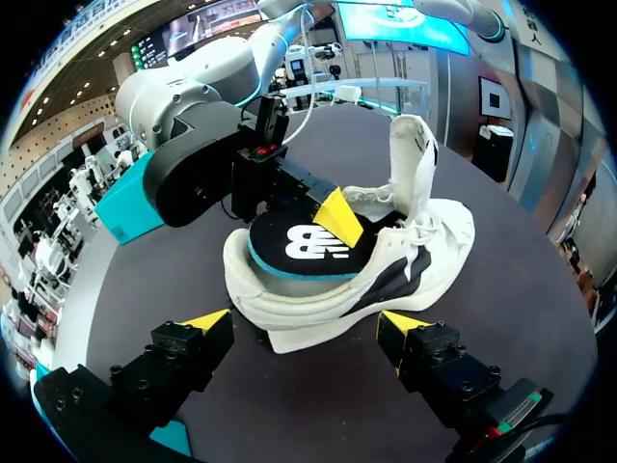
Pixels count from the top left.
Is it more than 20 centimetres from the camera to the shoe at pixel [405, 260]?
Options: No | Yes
No
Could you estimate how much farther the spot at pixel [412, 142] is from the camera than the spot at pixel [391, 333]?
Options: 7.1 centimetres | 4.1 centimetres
4.1 centimetres
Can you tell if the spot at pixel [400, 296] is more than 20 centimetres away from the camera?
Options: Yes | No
No
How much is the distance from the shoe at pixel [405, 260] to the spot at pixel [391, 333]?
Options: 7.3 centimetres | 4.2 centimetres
7.3 centimetres
